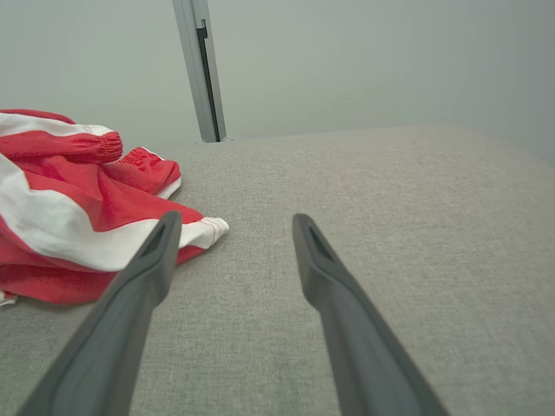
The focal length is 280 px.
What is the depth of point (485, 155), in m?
0.29
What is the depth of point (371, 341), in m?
0.06
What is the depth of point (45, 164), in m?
0.17
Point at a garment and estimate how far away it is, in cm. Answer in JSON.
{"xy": [45, 207], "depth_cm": 14.8}
